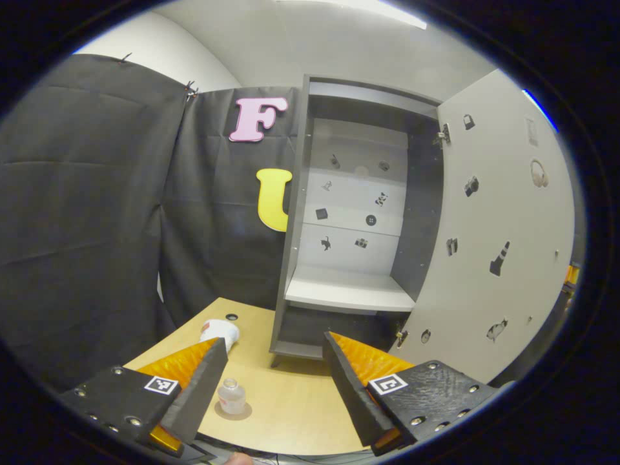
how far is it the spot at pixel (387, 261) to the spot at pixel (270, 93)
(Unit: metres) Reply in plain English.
approx 1.154 metres
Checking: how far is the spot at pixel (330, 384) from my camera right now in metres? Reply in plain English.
Estimated at 0.511 metres.
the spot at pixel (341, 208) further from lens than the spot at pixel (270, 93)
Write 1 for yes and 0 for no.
0
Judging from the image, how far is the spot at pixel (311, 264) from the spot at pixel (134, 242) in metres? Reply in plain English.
That's roughly 0.850 metres.
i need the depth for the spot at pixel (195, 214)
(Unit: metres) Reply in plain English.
Looks like 0.921 metres.
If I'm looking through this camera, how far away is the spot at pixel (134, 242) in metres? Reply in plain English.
0.728 metres or so.
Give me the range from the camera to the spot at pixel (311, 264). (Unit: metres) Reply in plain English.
0.777 metres, roughly.
